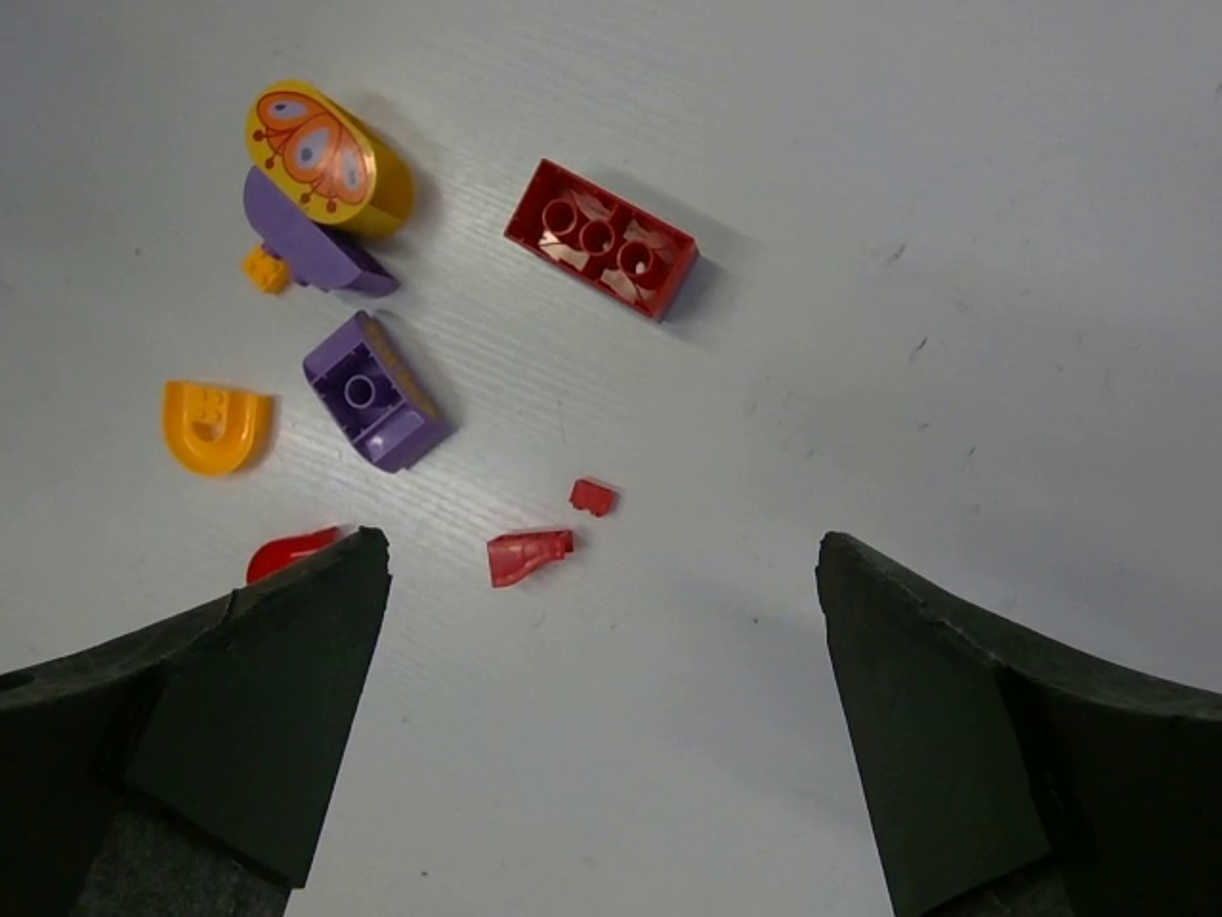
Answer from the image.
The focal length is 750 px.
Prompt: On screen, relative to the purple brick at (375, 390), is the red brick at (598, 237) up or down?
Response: Up.

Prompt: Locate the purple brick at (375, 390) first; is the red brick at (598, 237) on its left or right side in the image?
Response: Right.

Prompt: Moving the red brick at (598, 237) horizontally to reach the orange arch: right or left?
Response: Left.

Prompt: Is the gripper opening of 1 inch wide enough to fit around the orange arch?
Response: No.

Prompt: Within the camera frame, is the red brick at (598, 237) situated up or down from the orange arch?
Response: Up.

